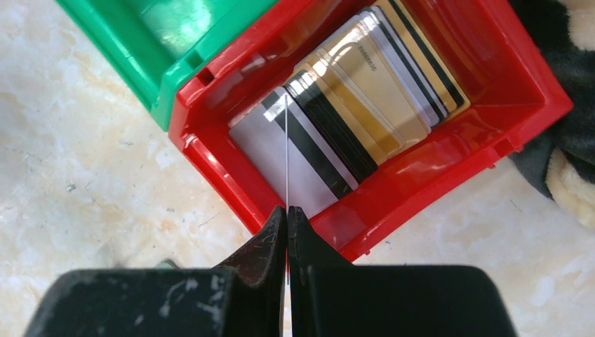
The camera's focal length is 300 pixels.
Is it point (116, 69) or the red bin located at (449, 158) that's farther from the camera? Point (116, 69).
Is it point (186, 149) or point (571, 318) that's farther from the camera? Point (571, 318).
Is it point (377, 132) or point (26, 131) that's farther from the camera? Point (26, 131).
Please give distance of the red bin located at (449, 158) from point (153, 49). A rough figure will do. 19 centimetres.
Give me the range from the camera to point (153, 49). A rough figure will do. 20 centimetres.
